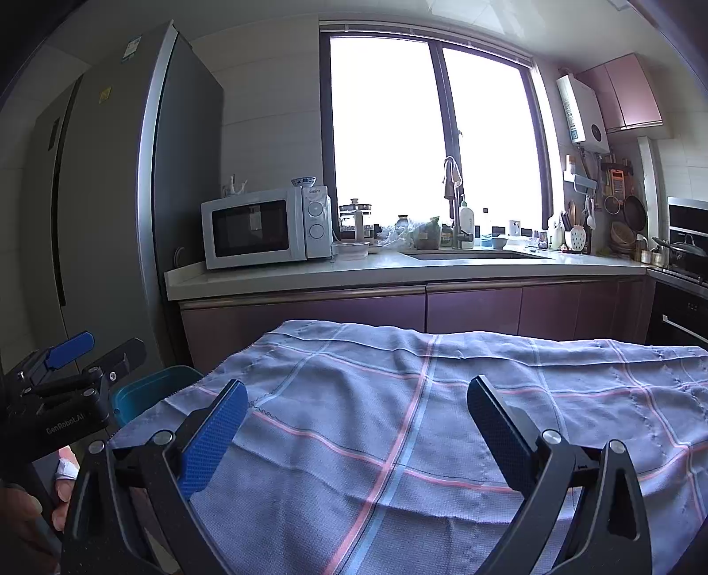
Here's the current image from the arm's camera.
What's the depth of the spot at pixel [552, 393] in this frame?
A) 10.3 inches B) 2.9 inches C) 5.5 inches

A) 10.3 inches

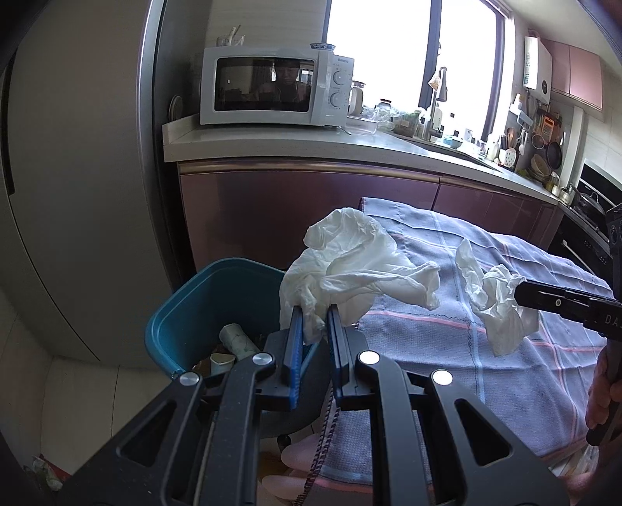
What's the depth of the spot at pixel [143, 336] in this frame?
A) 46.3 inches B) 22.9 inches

B) 22.9 inches

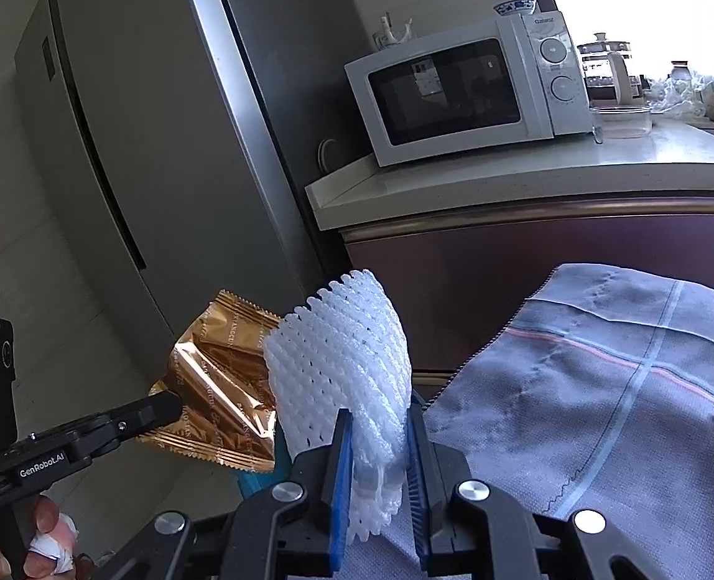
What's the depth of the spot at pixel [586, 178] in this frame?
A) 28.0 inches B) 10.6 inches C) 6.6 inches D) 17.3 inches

D) 17.3 inches

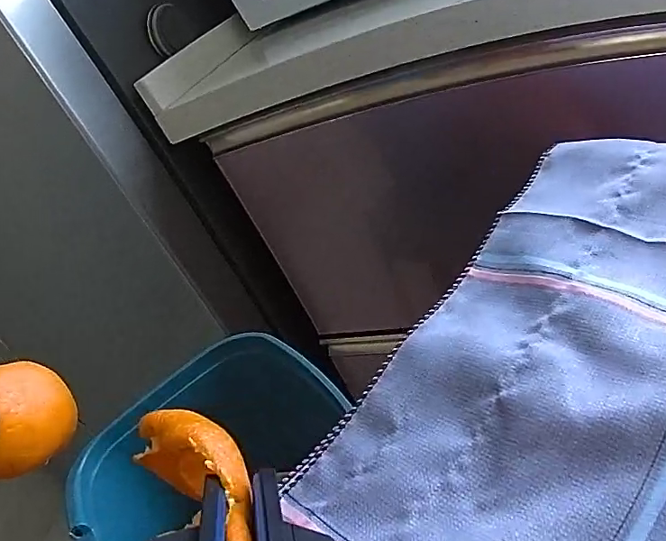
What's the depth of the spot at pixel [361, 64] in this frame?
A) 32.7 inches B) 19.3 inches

B) 19.3 inches

